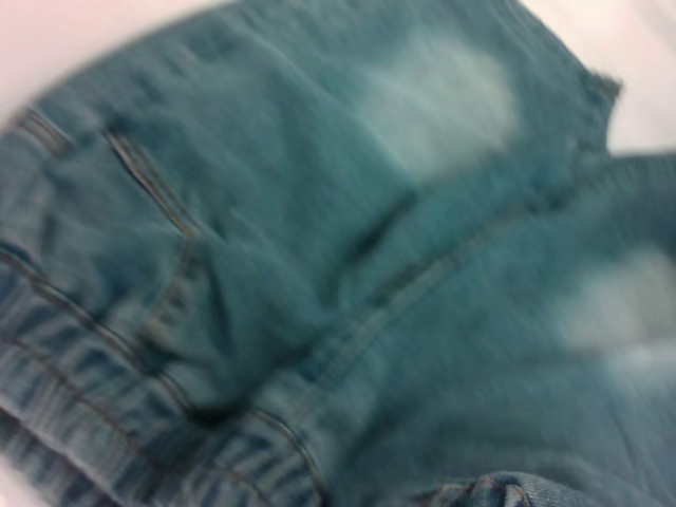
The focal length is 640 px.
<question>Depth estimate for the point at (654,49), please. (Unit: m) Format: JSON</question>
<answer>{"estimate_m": 0.625}</answer>
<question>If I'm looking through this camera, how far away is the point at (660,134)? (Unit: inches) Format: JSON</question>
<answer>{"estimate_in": 21.5}</answer>
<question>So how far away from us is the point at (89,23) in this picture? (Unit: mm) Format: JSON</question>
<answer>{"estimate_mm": 325}</answer>
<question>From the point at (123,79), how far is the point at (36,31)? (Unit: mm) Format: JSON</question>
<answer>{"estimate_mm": 44}</answer>
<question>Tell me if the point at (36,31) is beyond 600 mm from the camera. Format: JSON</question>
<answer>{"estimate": false}</answer>
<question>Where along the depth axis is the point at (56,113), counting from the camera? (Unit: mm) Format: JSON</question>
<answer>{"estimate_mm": 293}</answer>
